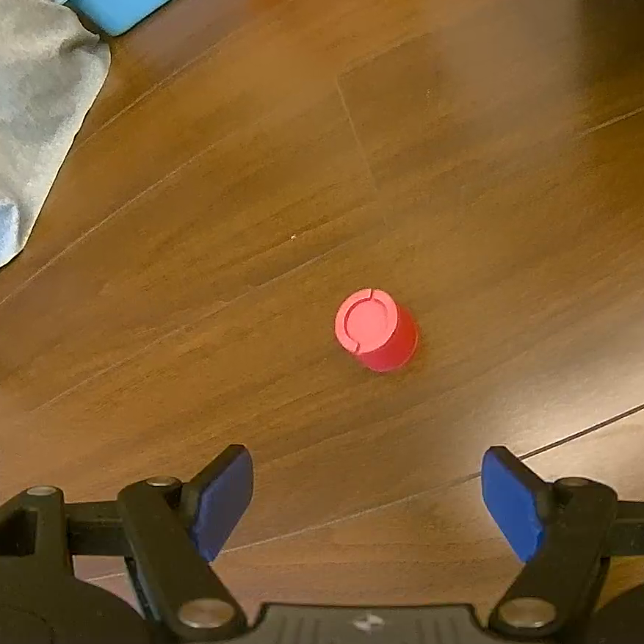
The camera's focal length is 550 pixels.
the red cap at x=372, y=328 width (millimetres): 40
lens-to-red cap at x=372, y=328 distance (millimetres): 240
